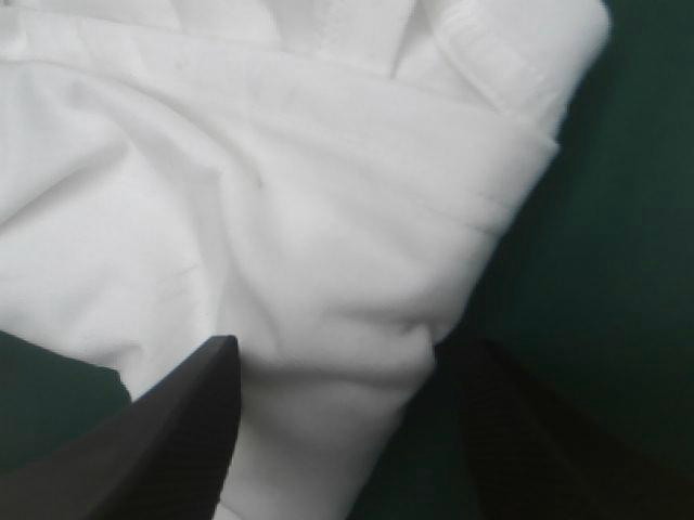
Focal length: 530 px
(1) How far back from the lens is the spot at pixel (478,408)? Roughly is fine. Say it as you would aloud.
Solution: Eleven centimetres
(2) Seen from the camera, which is farther off, the spot at pixel (576,195) or the spot at pixel (578,465)?
Solution: The spot at pixel (576,195)
(3) Less than 5.7 centimetres between the lens and the spot at pixel (620,431)?
Solution: No
(4) Depth reading at the spot at pixel (563,246)? Roughly is fine. Say it as you would aloud.
Solution: Eleven centimetres
(5) Estimate how far from the lens the spot at pixel (574,254) is. Roughly is fine. Say it as you would aloud.
Solution: Eleven centimetres
(6) Estimate the distance that separates the spot at pixel (578,465) and the spot at pixel (620,431). Roughly is fine. Say it as you would aloud.
Solution: Four centimetres
